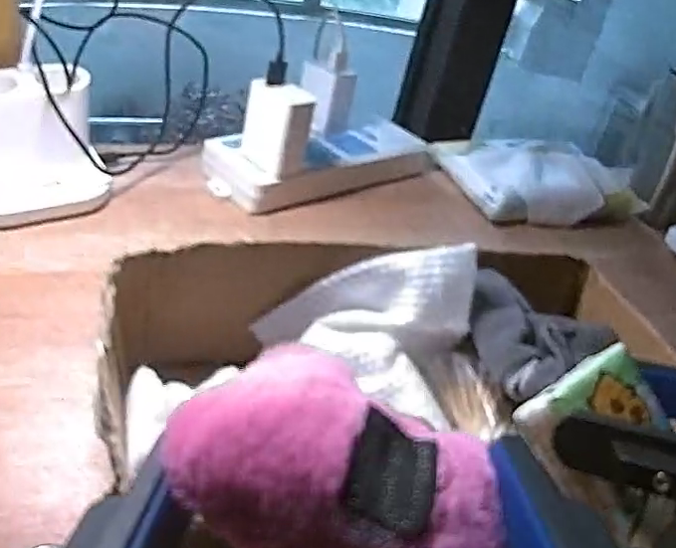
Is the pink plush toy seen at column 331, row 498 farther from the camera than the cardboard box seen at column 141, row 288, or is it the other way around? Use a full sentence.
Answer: Seen from the camera, of the pink plush toy seen at column 331, row 498 and the cardboard box seen at column 141, row 288 the further one is the cardboard box.
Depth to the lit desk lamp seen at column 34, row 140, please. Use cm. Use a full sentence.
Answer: The distance from the camera to the lit desk lamp seen at column 34, row 140 is 36.3 cm.
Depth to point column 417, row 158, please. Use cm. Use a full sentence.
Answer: The camera's distance to point column 417, row 158 comes out to 52.3 cm.
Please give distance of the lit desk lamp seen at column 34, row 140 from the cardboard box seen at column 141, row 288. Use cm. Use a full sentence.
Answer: From the lit desk lamp seen at column 34, row 140 to the cardboard box seen at column 141, row 288 it is 18.3 cm.
